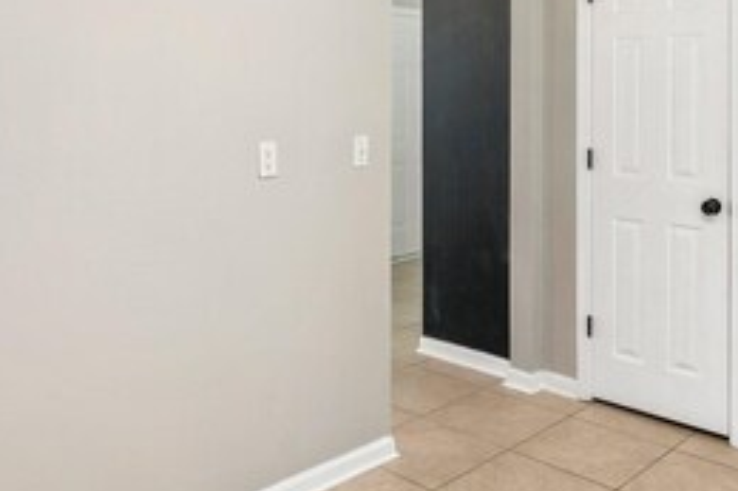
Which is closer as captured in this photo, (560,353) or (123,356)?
(123,356)

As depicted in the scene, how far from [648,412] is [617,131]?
1.25 meters

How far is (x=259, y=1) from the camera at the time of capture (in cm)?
255

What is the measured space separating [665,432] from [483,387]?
0.87 meters

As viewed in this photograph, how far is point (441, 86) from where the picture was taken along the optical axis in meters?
4.25

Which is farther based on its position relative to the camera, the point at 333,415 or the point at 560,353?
the point at 560,353

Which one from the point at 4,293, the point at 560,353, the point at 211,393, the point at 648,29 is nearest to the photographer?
the point at 4,293

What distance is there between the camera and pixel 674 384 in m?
3.49

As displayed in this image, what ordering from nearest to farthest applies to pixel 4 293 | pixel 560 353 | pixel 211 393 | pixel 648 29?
pixel 4 293, pixel 211 393, pixel 648 29, pixel 560 353

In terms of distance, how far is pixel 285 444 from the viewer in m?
2.88

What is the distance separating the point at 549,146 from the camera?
12.3 ft

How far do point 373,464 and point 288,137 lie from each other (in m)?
1.31

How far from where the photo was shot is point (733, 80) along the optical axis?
122 inches

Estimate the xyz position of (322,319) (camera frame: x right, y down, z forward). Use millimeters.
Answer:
(-169, 249, 2938)

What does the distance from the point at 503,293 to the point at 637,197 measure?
0.90 m

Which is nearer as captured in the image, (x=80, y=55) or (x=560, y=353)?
(x=80, y=55)

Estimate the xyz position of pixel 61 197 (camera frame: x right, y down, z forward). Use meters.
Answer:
(-0.86, -0.15, 2.20)

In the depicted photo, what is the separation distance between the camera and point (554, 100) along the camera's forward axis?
12.1 feet

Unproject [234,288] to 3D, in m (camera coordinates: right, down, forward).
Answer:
(-0.44, 0.12, 2.65)

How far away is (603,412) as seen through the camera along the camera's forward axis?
12.1 ft

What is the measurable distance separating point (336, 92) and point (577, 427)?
1.82m

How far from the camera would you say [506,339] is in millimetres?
4117

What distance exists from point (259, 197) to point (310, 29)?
2.05 feet
